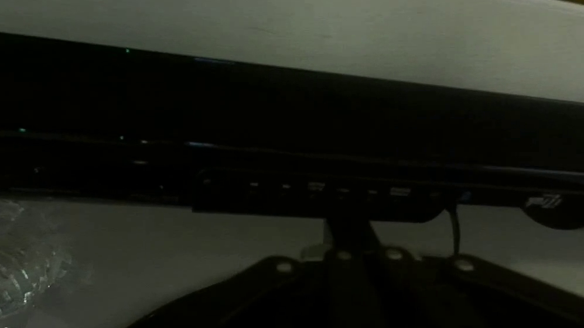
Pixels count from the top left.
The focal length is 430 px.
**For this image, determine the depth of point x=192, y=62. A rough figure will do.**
Roughly 21 centimeters.

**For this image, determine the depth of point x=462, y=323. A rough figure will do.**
Roughly 9 centimeters.

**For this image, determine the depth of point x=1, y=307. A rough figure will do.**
Roughly 17 centimeters.

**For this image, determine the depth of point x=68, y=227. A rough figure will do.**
Roughly 25 centimeters.

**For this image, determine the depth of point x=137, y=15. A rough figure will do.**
Roughly 23 centimeters.

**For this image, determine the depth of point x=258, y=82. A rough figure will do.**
Roughly 21 centimeters.

